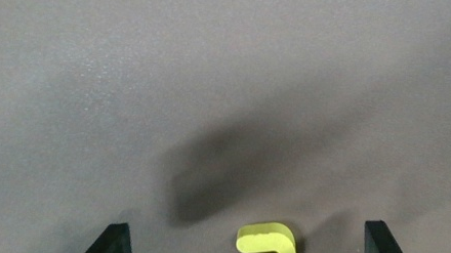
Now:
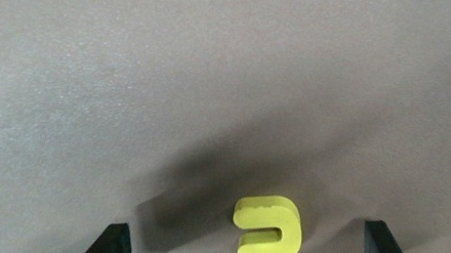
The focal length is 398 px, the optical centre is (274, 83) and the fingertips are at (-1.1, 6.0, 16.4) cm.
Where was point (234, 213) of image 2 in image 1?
[237, 239]
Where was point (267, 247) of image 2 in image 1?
out of view
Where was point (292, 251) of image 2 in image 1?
out of view
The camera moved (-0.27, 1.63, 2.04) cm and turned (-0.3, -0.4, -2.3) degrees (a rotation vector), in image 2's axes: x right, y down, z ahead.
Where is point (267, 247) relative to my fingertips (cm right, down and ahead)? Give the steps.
In image 1: out of view, so can't triangulate
Depth by eye ≈ 14.5 cm
Right of the camera = (x − centre x) × depth ÷ focal length = (267 − 274) × 14.5 ÷ 398 = -0.3 cm
Down from the camera = (y − centre y) × depth ÷ focal length = (247 − 83) × 14.5 ÷ 398 = 6.0 cm
From the fingertips = (right, down, depth) − fingertips = (-0.3, 6.0, 14.5) − (-1.1, 6.0, 16.4) = (0.8, 0.0, -1.9) cm
Between the fingers? yes
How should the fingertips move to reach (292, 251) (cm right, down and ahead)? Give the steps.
In image 1: out of view, so can't triangulate
Depth by eye ≈ 14.5 cm
Right of the camera = (x − centre x) × depth ÷ focal length = (292 − 274) × 14.5 ÷ 398 = 0.7 cm
Down from the camera = (y − centre y) × depth ÷ focal length = (251 − 83) × 14.5 ÷ 398 = 6.1 cm
From the fingertips = (right, down, depth) − fingertips = (0.7, 6.1, 14.5) − (-1.1, 6.0, 16.4) = (1.8, 0.1, -1.9) cm
Between the fingers? yes
